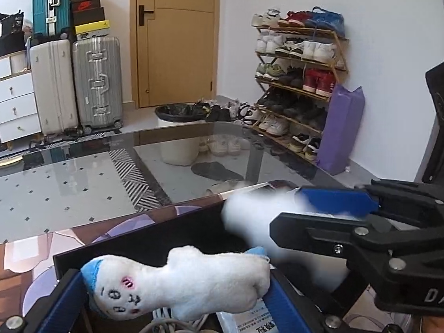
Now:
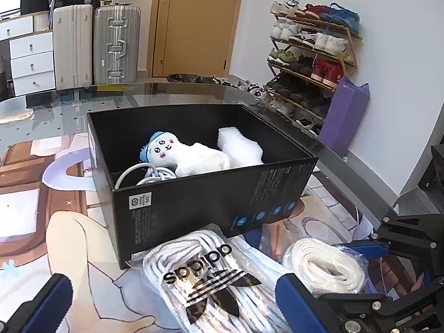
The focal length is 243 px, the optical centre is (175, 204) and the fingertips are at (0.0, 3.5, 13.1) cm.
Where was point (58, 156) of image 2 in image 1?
[36, 271]
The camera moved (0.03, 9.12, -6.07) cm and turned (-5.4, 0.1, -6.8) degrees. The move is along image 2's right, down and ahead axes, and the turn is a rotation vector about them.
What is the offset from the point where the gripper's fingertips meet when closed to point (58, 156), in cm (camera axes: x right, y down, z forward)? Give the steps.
Same point in image 1: (36, 271)
Lens distortion: too large to triangulate
Estimated depth ≈ 27.0 cm
Right of the camera ≈ -14.3 cm
Down from the camera ≈ -5.9 cm
From the fingertips = (right, down, depth) - fingertips = (-14.3, -5.9, 27.0) - (0.0, 3.5, 13.1) = (-14.3, -9.4, 13.9) cm
If I closed now, would that point be between the fingertips? no
